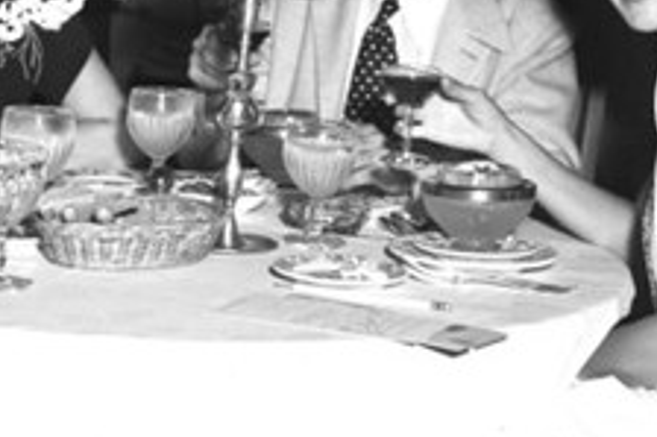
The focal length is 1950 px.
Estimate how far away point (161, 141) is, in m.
2.865
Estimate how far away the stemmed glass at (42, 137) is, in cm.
288.7
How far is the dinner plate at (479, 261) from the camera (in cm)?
262.7
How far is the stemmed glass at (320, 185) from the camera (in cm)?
281.6
